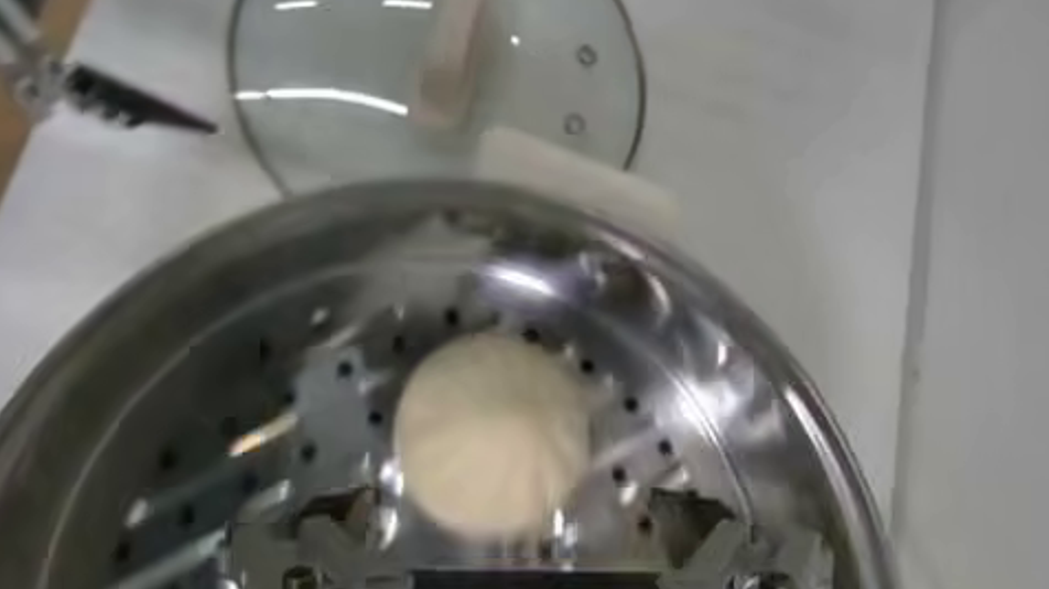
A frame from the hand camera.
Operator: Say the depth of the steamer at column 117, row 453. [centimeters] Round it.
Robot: 26 centimeters
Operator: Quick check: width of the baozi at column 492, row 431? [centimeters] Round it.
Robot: 7 centimeters
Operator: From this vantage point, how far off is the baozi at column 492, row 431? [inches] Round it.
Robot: 10 inches
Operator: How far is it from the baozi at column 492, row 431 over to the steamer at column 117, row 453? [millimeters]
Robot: 139 millimeters
